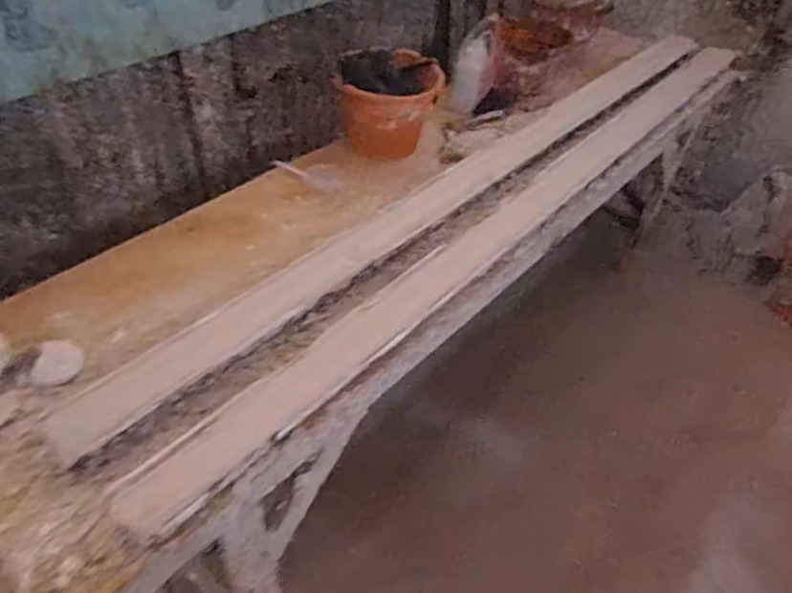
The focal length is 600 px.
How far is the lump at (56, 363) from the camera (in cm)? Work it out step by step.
Edges: (33, 363), (84, 363)
Actual span: about 8.4 cm
Span in pixels = 84 - 33 = 51 px
Distance from the camera = focal length * actual span / span in pixels = 600 * 8.4 / 51 = 98.8 cm
